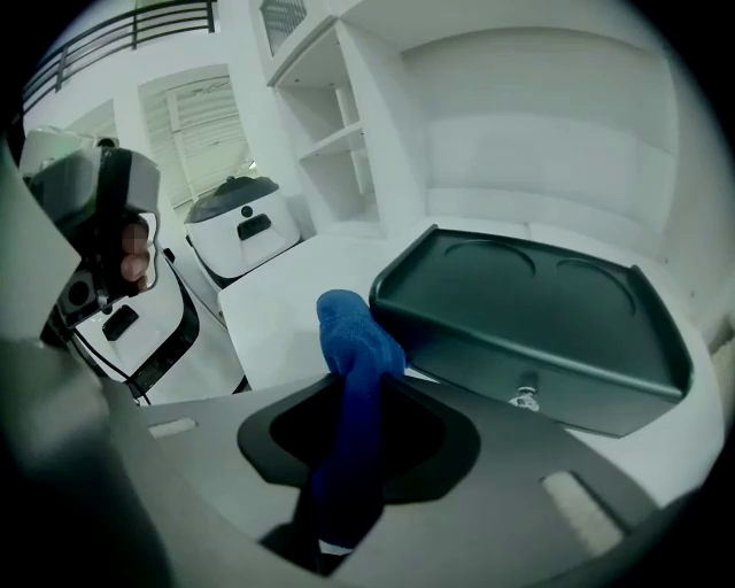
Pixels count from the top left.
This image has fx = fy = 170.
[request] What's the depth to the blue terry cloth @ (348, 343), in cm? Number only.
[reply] 10.2
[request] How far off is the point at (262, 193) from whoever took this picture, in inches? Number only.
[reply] 27.4
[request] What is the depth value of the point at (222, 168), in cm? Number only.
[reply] 282.3
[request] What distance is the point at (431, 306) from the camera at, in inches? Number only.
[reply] 4.3
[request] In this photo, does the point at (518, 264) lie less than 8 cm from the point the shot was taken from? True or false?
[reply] false
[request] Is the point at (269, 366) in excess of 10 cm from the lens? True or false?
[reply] true
